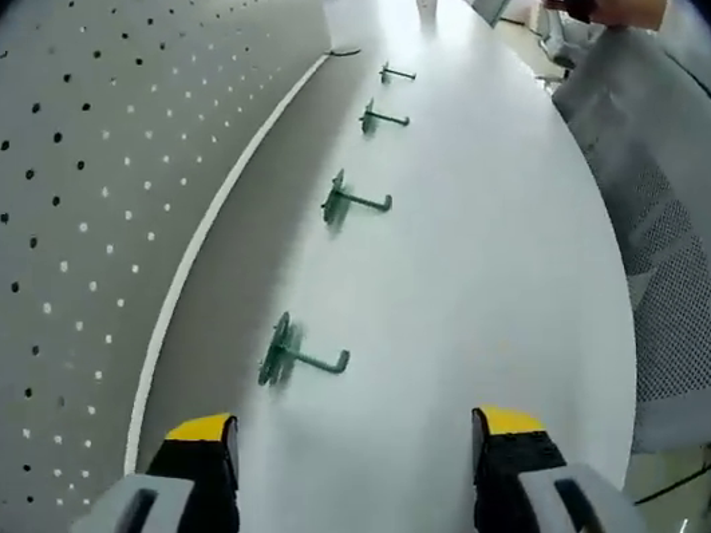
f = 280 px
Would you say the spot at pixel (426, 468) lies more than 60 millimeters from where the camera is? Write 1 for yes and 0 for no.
1
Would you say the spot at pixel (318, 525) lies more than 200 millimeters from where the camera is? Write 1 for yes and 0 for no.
0
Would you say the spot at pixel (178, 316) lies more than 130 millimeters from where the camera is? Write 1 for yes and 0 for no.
1
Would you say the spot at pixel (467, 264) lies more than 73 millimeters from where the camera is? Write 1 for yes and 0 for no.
1
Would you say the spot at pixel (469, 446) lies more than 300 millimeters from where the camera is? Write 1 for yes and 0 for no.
0
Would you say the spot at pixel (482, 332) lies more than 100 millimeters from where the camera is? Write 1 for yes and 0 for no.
1
